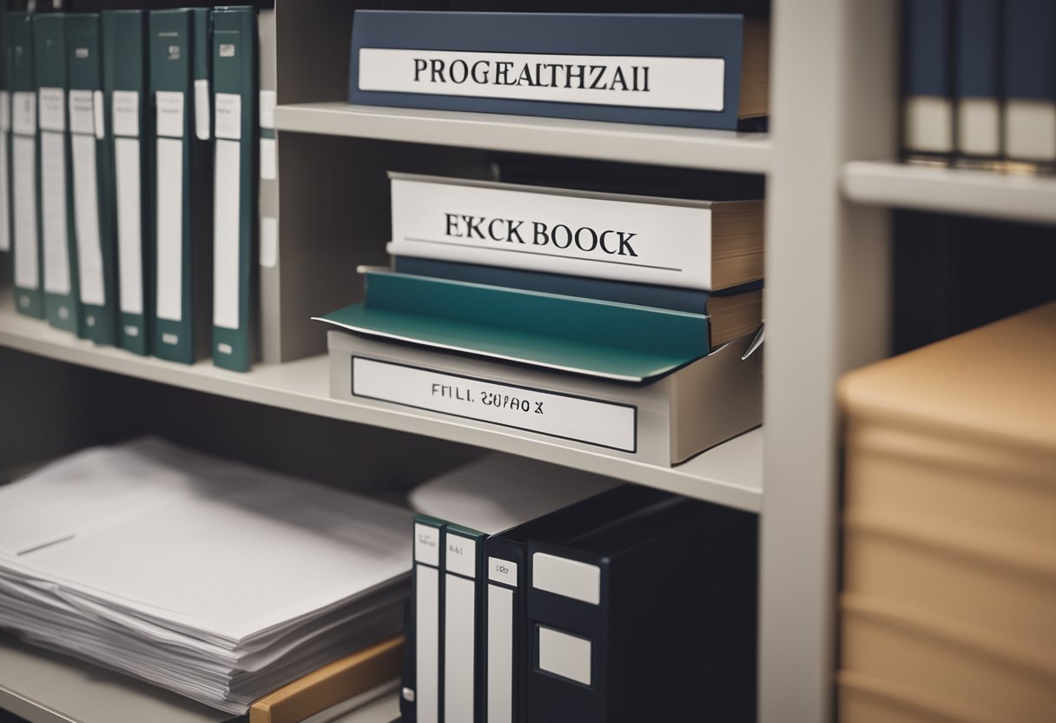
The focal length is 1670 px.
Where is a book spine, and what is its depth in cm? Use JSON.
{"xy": [551, 64], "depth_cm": 128.8}
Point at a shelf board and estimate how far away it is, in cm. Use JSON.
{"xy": [537, 136], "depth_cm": 125.7}
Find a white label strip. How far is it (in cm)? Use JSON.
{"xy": [548, 76], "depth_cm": 129.1}
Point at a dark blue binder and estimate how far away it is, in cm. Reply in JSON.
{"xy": [555, 43], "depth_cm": 128.3}
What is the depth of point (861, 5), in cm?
111.5
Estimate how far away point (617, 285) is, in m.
1.318
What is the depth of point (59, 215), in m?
1.649
